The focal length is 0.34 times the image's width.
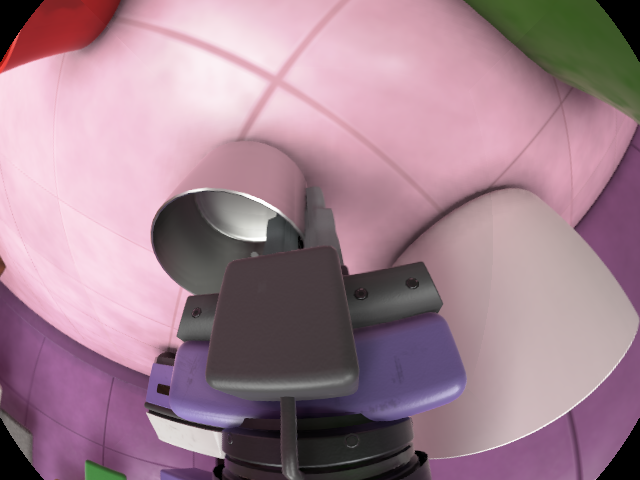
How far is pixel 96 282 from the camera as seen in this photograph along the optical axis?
0.789ft

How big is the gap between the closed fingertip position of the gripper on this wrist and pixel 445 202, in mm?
145

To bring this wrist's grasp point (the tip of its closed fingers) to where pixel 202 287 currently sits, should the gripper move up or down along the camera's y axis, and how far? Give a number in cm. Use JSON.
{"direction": "down", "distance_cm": 6.0}

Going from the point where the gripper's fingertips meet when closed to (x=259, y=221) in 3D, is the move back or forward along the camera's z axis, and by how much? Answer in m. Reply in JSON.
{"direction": "forward", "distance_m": 0.033}

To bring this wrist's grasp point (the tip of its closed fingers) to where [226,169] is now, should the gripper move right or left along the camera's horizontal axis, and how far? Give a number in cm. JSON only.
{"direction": "left", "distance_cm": 3.5}

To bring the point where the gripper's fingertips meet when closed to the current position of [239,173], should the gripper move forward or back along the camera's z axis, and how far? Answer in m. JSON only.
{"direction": "back", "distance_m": 0.056}

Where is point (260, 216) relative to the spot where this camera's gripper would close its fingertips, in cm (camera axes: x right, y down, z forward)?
(-3.9, 0.4, 3.0)

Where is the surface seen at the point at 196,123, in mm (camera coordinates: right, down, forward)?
(-90, -85, 128)

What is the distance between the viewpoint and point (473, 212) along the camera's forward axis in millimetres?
172

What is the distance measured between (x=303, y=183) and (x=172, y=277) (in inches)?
4.44

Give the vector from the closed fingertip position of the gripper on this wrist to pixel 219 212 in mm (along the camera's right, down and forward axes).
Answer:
(-76, 1, 23)

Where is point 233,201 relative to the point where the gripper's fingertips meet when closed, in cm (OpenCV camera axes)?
(-6.0, -0.7, 1.7)

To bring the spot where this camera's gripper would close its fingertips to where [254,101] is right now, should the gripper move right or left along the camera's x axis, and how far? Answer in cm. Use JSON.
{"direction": "left", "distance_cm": 3.2}

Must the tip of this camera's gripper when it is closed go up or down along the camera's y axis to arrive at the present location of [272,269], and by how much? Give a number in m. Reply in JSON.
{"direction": "down", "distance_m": 0.032}

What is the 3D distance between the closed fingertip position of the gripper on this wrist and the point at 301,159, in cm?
3.6

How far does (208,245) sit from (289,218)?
0.109 meters

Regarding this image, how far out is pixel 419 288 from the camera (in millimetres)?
66

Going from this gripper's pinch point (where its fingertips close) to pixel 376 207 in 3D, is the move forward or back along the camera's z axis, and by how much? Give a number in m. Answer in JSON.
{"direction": "forward", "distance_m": 0.039}

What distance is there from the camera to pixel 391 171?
17.1 cm

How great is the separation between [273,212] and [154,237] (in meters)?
0.101
